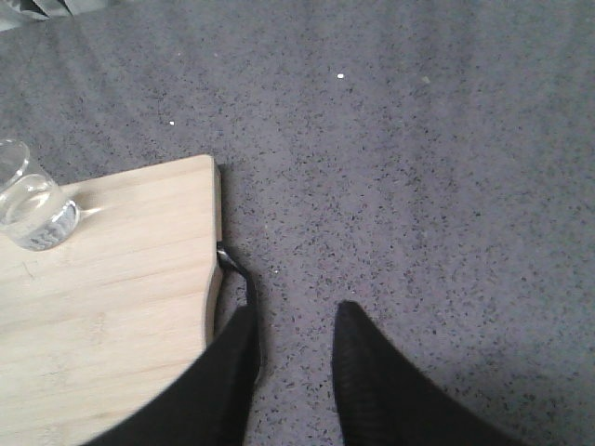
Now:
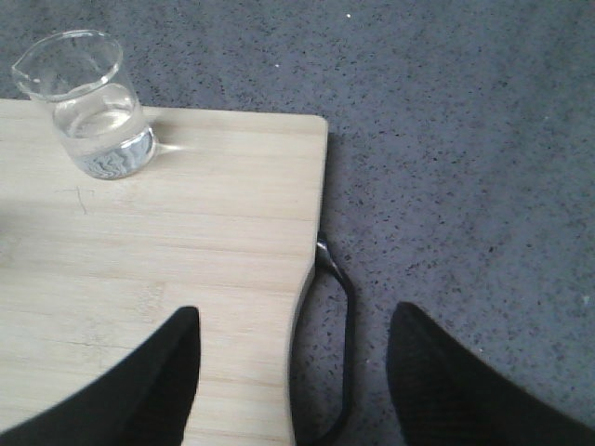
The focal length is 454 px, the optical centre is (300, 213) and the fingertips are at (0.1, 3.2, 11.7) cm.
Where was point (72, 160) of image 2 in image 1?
[14, 243]
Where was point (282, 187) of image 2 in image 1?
[183, 216]
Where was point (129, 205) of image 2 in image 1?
[67, 264]
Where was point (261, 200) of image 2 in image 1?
[169, 230]
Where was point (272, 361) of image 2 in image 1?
[193, 344]
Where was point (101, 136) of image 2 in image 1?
[29, 216]
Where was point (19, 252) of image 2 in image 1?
out of view
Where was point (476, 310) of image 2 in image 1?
[347, 265]
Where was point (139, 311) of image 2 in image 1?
[88, 338]
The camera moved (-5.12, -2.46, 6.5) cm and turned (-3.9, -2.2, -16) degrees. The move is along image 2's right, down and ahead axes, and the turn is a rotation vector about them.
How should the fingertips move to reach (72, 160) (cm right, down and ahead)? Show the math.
Same point in image 1: (14, 243)
Lens distortion: small
With the camera's turn undone = (14, 243) rotated by (3.9, 2.2, 16) degrees = (44, 136)
Parallax in x = 44 - 72 = -28 px
Pixels from centre = 44 - 300 = -256 px
Depth = (focal length × move right - pixels from centre × move ahead) / parallax = (454 × (-5.12) - (-256) × 6.5) / (-28) = (-2324.48 - (-1664)) / (-28) = -660.48 / (-28) = 23.6 cm
Right of the camera = (x - centre x) × depth / focal length = (72 - 300) × 23.6 / 454 = -11.9 cm
Down from the camera = (y - centre y) × depth / focal length = (160 - 213) × 23.6 / 454 = -2.8 cm
From the fingertips = (right, down, depth) - fingertips = (-11.9, -2.8, 23.6) - (0.1, 3.2, 11.7) = (-12.0, -6.0, 11.9) cm
Between the fingers? no
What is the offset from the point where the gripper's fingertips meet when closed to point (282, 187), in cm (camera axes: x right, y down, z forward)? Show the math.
Same point in image 1: (183, 216)
Lens distortion: small
With the camera's turn undone = (183, 216) rotated by (3.9, 2.2, 16) degrees = (209, 156)
Parallax in x = 209 - 282 = -73 px
Pixels from centre = 209 - 300 = -91 px
Depth = (focal length × move right - pixels from centre × move ahead) / parallax = (454 × (-5.12) - (-91) × 6.5) / (-73) = (-2324.48 - (-591.5)) / (-73) = -1732.98 / (-73) = 23.7 cm
Right of the camera = (x - centre x) × depth / focal length = (282 - 300) × 23.7 / 454 = -0.9 cm
Down from the camera = (y - centre y) × depth / focal length = (187 - 213) × 23.7 / 454 = -1.4 cm
From the fingertips = (right, down, depth) - fingertips = (-0.9, -1.4, 23.7) - (0.1, 3.2, 11.7) = (-1.0, -4.6, 12.0) cm
Between the fingers? no
